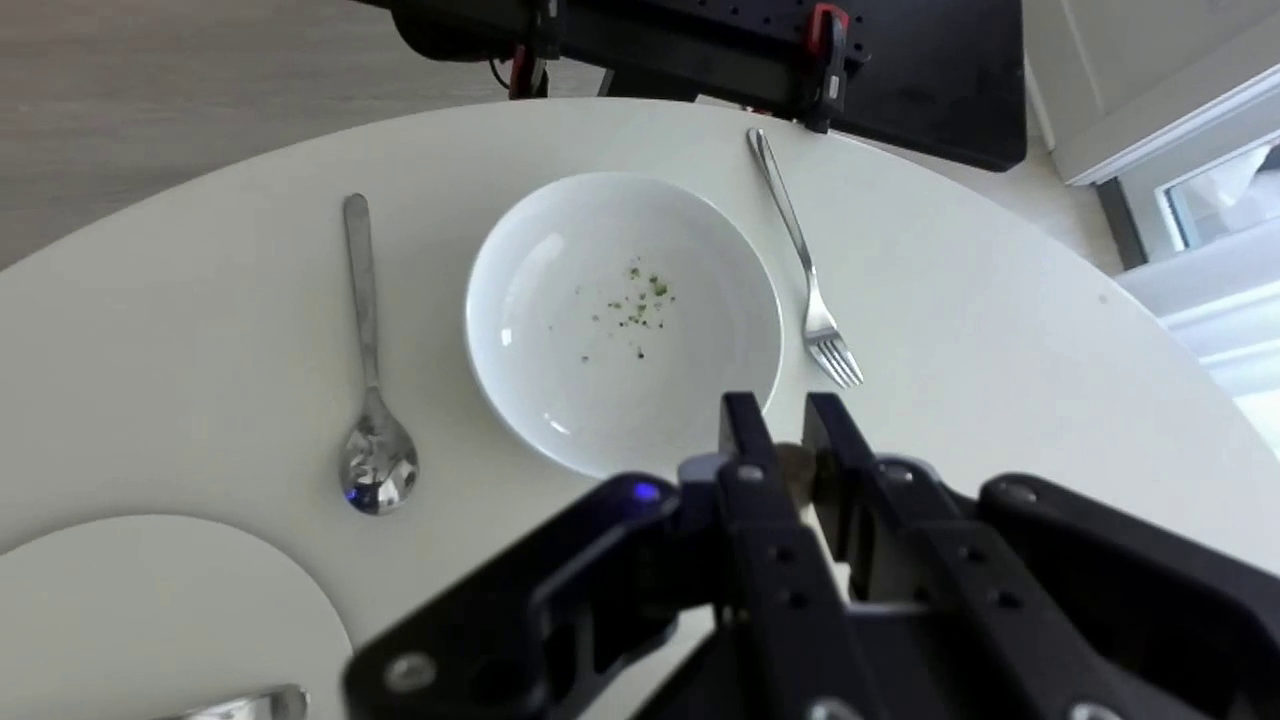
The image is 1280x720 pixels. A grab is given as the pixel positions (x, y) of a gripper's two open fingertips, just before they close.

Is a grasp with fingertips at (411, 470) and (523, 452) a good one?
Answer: No

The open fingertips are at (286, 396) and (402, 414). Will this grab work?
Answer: No

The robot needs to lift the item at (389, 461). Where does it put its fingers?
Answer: [[323, 448], [438, 465]]

